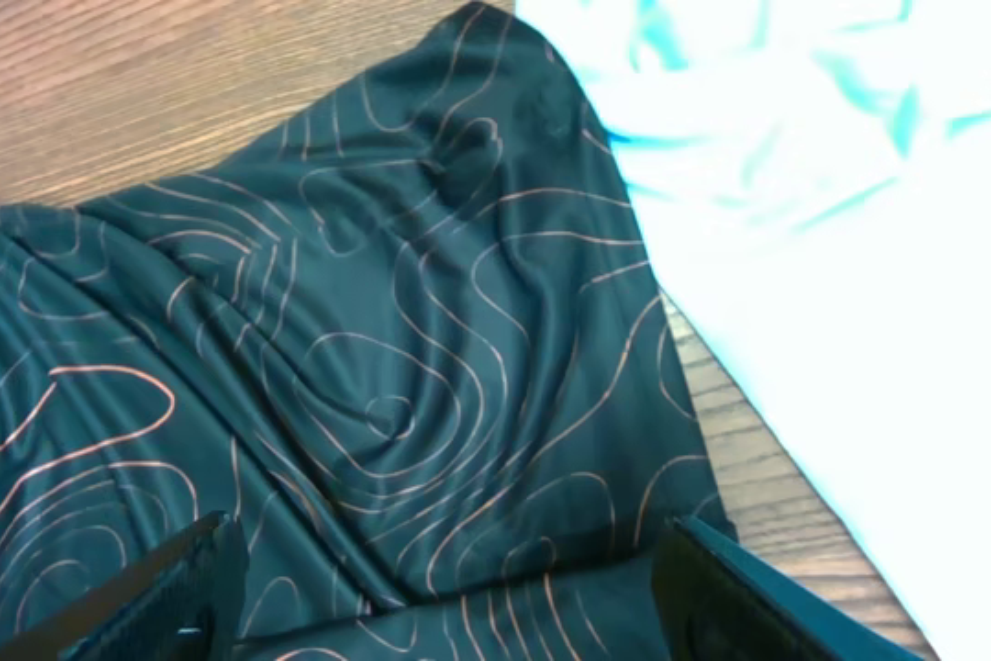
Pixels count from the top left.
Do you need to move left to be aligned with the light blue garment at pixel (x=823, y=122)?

nope

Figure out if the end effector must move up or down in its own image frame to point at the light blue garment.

Move the hand up.

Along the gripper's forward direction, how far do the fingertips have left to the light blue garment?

Around 14.9 centimeters to go.

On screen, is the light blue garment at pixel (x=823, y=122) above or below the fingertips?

In the picture, the light blue garment at pixel (x=823, y=122) is above the fingertips.

